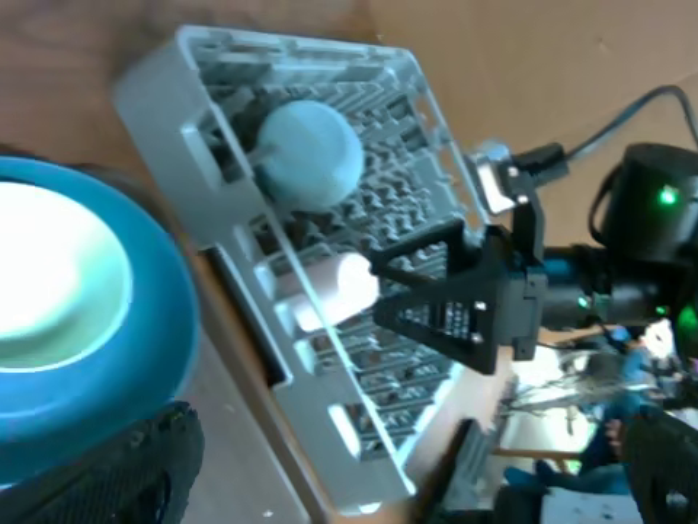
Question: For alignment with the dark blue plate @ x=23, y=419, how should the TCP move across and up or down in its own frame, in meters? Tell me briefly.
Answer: It's 0.246 m left and 0.149 m down.

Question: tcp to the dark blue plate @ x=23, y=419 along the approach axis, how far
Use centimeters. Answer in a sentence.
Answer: Projected onto the approach axis, the distance from the fingertips to the dark blue plate @ x=23, y=419 comes to 15.2 cm.

